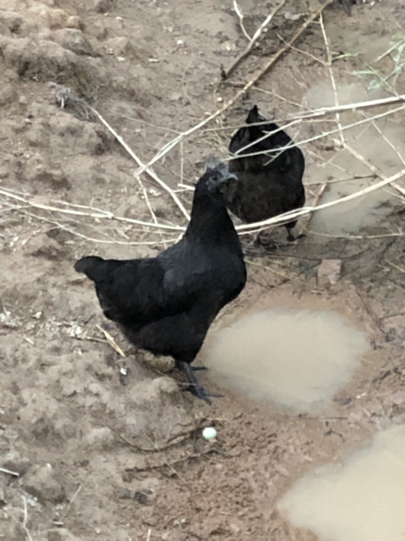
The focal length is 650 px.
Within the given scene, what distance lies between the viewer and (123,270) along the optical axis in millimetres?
3168

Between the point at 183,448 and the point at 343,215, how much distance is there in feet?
7.43

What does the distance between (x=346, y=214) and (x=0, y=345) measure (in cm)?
260

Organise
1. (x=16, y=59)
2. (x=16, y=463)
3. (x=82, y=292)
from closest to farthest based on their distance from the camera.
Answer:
(x=16, y=463), (x=82, y=292), (x=16, y=59)

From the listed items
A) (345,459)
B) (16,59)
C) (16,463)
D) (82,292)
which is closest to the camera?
(16,463)

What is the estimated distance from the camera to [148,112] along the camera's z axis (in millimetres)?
5324

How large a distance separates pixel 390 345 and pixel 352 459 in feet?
2.70

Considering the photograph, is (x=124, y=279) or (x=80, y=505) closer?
(x=80, y=505)

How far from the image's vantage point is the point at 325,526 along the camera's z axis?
2.74 meters

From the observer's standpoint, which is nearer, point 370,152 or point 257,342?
point 257,342

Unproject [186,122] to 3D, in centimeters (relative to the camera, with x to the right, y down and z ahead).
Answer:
(-14, -122, 536)

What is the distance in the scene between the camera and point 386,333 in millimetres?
3680

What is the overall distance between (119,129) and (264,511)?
3194mm

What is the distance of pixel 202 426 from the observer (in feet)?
10.4

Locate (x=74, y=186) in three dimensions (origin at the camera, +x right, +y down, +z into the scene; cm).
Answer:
(-85, -56, 432)

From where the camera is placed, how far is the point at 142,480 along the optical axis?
9.23ft

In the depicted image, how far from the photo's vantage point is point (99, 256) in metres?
3.98

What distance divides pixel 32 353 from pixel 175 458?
0.84 m

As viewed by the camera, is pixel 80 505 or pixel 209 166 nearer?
pixel 80 505

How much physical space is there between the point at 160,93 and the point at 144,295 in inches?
113

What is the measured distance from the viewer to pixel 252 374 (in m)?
3.51

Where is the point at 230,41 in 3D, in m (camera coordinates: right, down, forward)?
(0.27, -2.21, 6.27)

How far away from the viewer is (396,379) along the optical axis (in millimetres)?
3389
